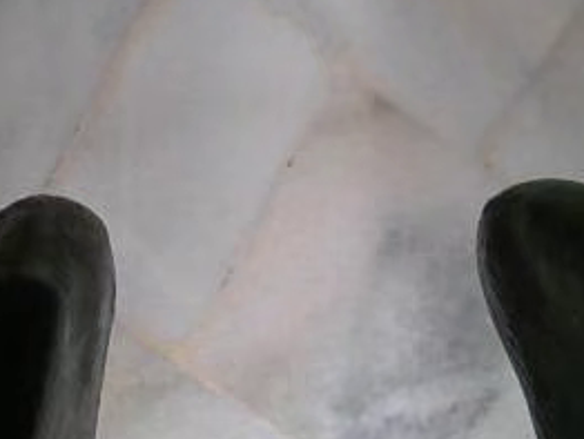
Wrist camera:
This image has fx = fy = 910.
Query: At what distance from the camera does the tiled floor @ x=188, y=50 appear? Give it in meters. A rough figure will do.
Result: 0.67 m
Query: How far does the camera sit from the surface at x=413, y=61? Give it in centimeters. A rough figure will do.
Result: 71 cm
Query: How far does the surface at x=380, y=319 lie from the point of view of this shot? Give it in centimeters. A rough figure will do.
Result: 70 cm
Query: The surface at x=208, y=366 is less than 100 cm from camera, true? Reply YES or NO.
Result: YES
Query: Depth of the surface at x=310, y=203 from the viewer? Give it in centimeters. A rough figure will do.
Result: 69 cm
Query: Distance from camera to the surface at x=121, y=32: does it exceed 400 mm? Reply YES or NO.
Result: YES
